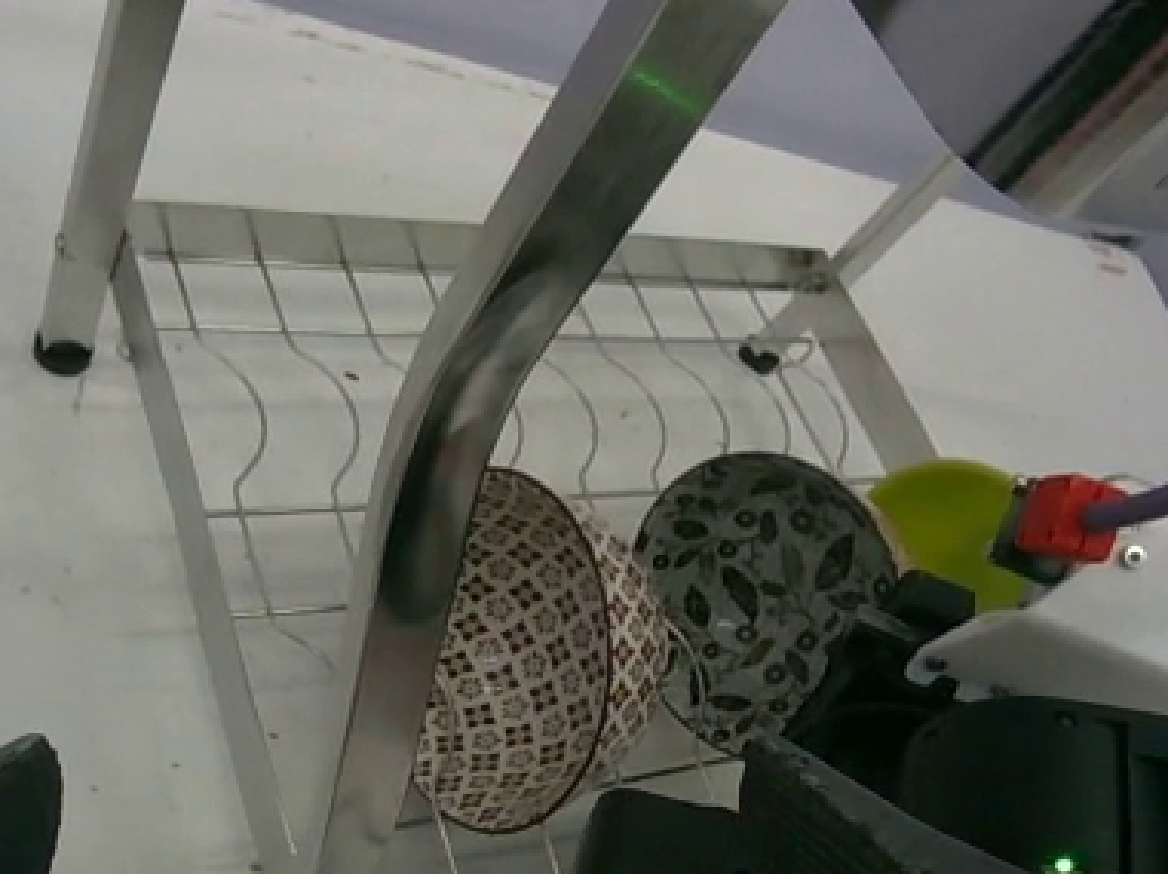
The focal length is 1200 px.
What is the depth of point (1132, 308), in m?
0.875
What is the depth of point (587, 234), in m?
0.181
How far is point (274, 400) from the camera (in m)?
0.517
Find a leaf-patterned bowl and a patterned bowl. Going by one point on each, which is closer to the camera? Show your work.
Leaf-patterned bowl: pixel (761, 556), depth: about 46.0 cm
Patterned bowl: pixel (516, 709), depth: about 38.5 cm
Comparison: 38.5 < 46.0
Closer: patterned bowl
